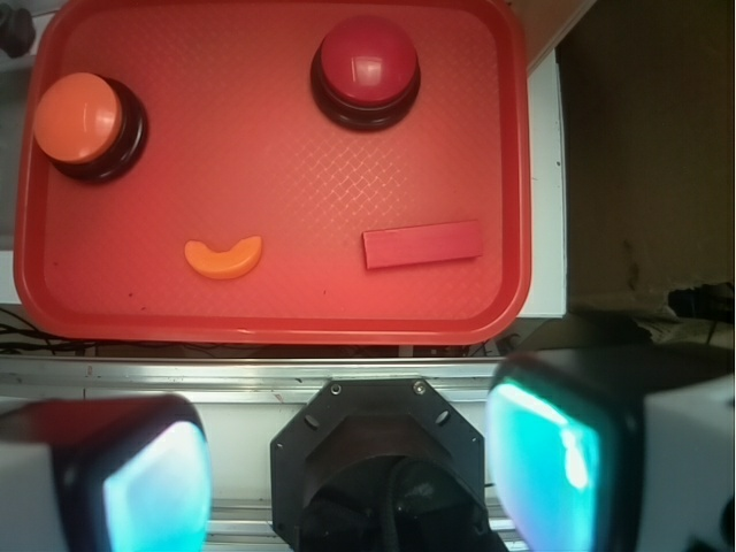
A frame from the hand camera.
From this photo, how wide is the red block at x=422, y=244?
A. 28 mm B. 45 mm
A. 28 mm
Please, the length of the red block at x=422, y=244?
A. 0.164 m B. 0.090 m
B. 0.090 m
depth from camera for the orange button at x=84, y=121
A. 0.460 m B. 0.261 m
B. 0.261 m
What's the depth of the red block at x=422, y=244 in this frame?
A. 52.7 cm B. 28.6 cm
B. 28.6 cm
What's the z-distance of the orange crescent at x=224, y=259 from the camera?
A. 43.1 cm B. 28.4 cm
B. 28.4 cm
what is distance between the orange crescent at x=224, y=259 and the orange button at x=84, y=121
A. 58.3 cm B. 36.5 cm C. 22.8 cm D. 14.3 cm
D. 14.3 cm
